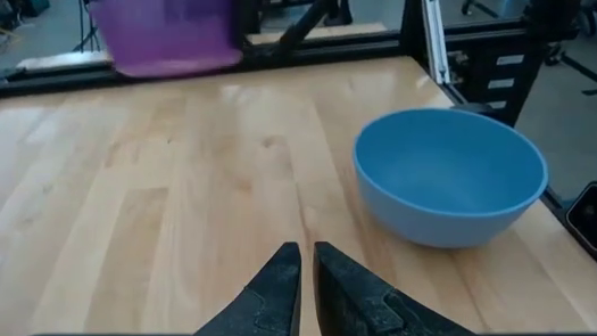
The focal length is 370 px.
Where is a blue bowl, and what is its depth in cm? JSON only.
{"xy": [450, 175], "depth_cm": 35.6}
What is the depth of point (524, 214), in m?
0.34
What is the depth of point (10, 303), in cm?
31.0
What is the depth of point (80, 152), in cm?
47.6
